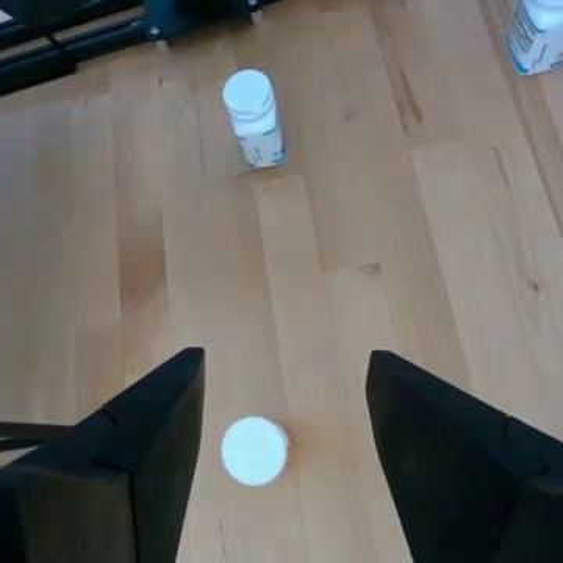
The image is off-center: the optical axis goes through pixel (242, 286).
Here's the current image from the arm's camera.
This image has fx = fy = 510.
Express the location of the white-capped bottle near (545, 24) relative to the camera as a 3D vector in mm, with the axes being x right, y down, z forward.

(235, -204, 389)

